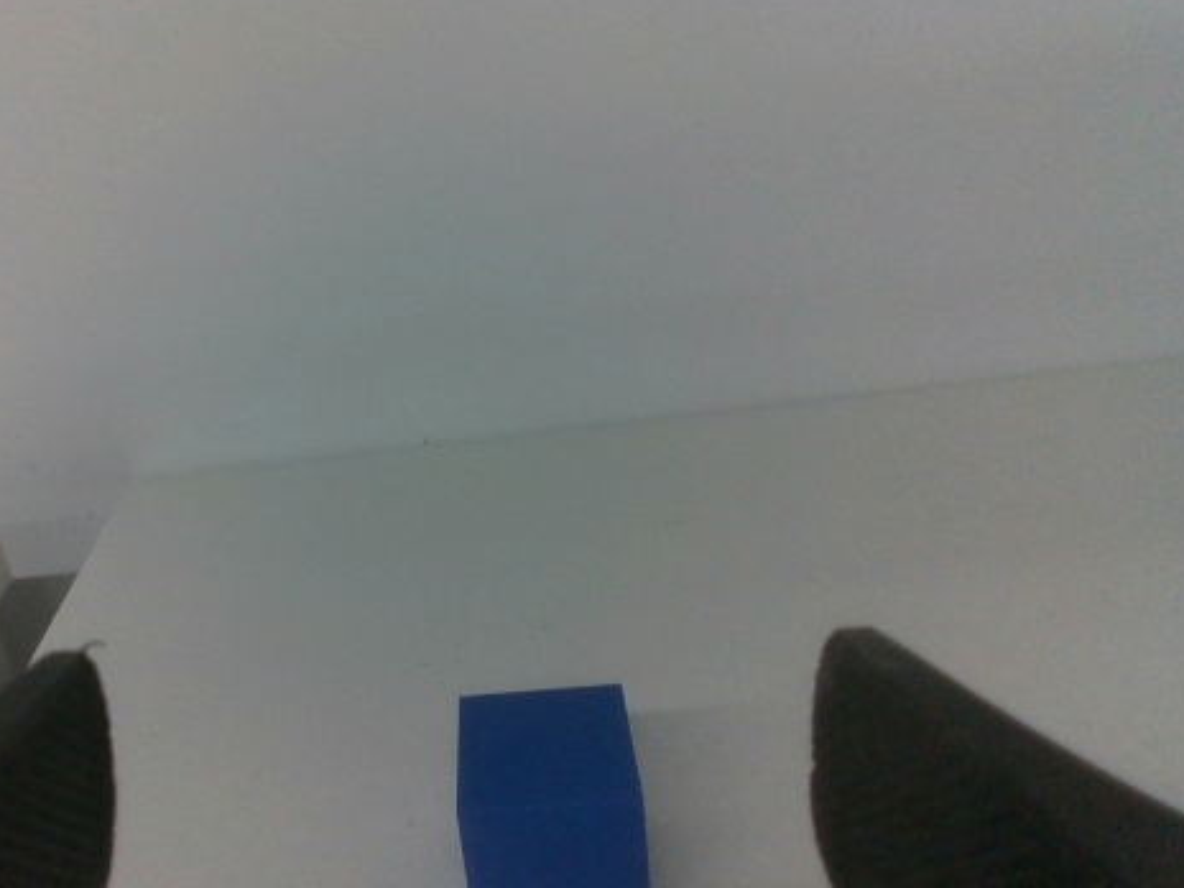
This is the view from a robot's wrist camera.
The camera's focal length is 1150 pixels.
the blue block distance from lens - 31.5cm
